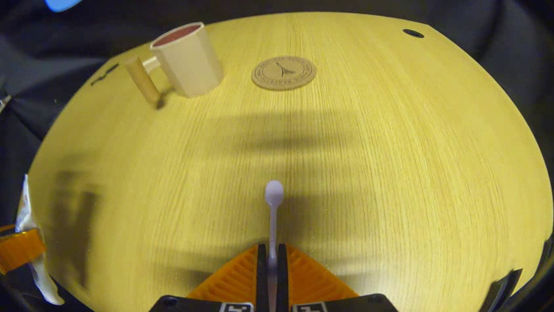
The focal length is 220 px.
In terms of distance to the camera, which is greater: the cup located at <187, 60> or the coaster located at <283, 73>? The coaster
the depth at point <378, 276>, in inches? 5.2 inches
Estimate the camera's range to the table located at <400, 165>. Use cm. 18.6 centimetres
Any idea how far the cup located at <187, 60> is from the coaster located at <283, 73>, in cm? 13.7 centimetres
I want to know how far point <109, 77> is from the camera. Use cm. 42.6 centimetres
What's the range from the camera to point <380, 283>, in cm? 12.8 centimetres
